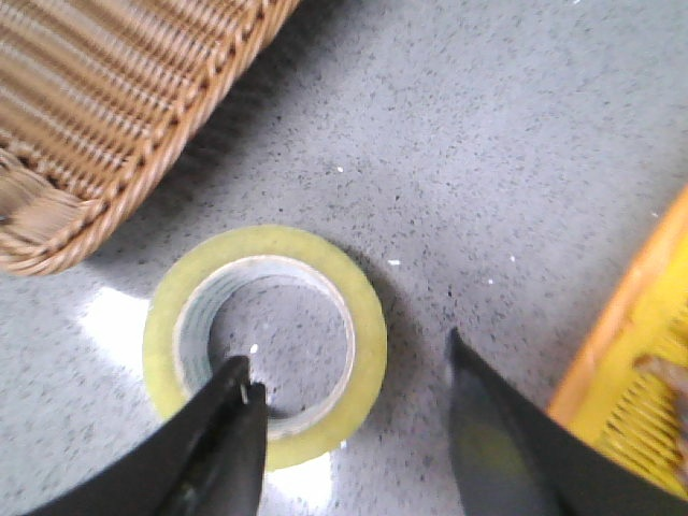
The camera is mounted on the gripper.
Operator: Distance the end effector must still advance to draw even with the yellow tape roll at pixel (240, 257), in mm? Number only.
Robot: 129
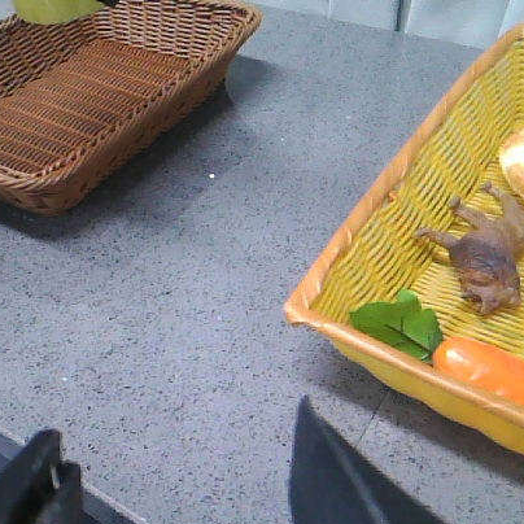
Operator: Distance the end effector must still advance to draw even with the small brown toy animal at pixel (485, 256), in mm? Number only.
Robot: 298
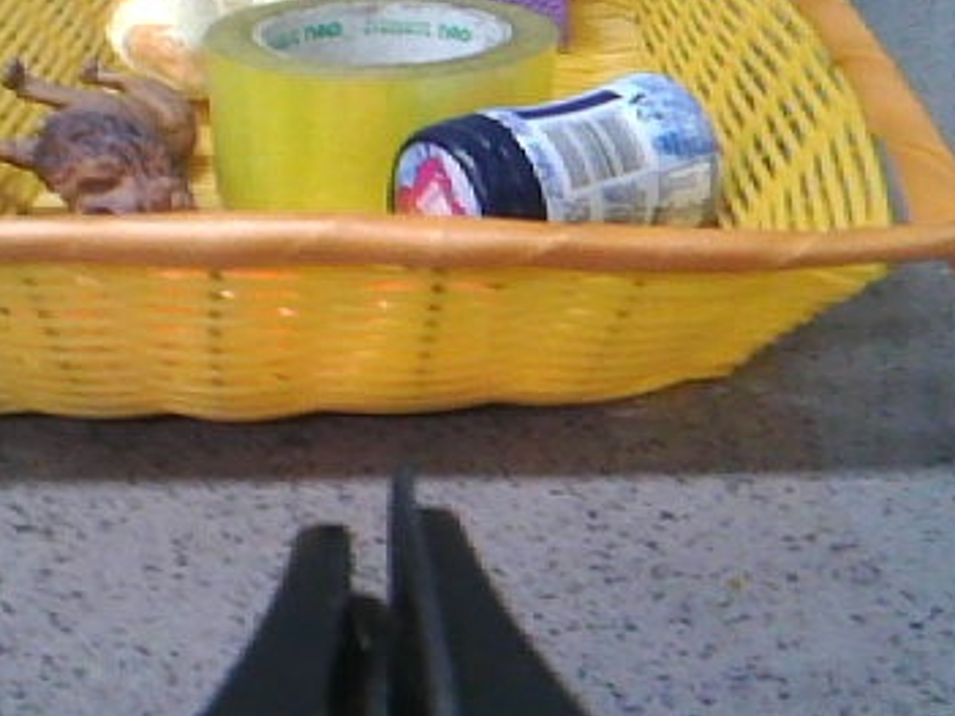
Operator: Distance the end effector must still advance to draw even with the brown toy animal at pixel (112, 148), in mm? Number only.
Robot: 279
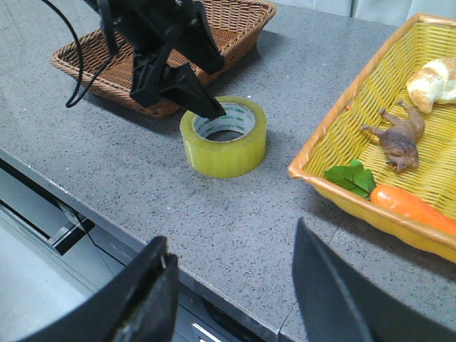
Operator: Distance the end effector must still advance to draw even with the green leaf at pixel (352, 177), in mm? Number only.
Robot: 233
